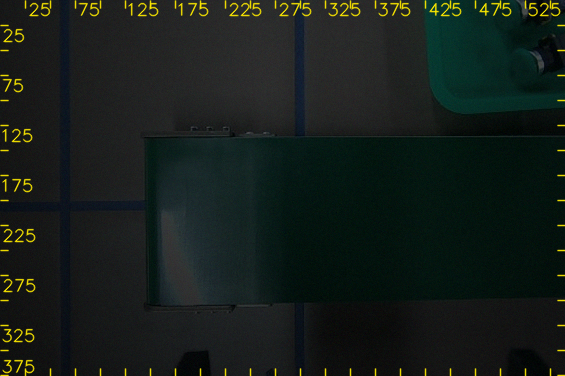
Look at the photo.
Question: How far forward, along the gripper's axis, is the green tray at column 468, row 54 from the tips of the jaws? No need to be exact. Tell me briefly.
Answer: Estimated 37 cm.

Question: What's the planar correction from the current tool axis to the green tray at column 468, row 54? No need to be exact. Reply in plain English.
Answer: Needs 14 cm right and 15 cm up to point at the green tray at column 468, row 54.

